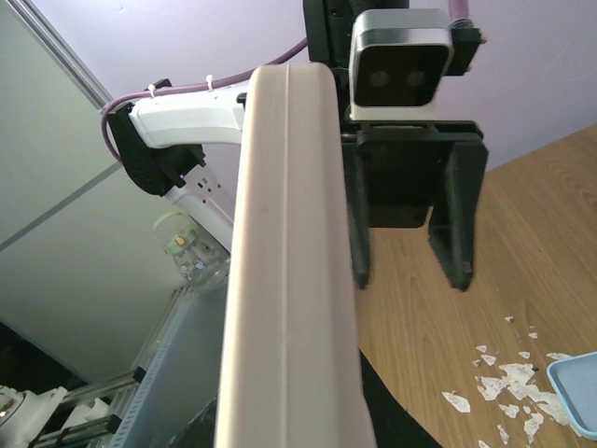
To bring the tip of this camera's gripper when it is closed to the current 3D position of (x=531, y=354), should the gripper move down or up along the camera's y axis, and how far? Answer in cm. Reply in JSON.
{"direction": "down", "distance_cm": 11.2}

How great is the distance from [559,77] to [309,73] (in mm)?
771

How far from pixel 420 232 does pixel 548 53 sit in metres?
0.386

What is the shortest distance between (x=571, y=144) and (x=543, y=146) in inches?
3.63

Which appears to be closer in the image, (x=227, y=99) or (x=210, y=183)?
(x=227, y=99)

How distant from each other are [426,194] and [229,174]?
2.174 feet

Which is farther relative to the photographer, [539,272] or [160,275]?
[160,275]

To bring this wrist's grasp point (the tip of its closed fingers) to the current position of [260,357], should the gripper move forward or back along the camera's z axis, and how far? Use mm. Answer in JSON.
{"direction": "back", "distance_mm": 41}

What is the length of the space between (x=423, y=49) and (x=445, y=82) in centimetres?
60.2

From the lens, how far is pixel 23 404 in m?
0.837

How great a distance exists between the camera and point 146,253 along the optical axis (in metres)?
1.029

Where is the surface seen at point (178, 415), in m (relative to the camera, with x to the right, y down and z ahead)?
(-0.222, 0.348, 0.661)

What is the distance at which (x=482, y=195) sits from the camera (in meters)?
0.661

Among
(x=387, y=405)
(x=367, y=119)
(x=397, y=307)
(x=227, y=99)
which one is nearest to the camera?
(x=387, y=405)

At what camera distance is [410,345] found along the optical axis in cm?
50.4

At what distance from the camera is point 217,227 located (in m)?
0.514

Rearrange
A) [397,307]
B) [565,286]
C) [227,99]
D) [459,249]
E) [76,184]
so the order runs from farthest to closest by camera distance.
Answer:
[76,184], [397,307], [565,286], [227,99], [459,249]

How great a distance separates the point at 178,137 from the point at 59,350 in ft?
3.959

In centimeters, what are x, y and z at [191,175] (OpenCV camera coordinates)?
(-14.5, -6.7, 48.8)

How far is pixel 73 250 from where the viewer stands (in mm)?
1031

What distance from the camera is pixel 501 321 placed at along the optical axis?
1.496 feet

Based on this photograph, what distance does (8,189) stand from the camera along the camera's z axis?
0.924 metres

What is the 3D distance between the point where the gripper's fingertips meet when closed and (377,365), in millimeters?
458

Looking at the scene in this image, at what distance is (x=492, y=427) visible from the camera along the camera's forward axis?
373 mm

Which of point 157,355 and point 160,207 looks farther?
point 160,207

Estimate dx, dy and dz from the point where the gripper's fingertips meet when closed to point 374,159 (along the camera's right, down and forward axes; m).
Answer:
(0.042, -0.070, 0.110)

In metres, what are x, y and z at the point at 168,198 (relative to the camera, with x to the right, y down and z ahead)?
(-0.175, -0.036, 0.486)
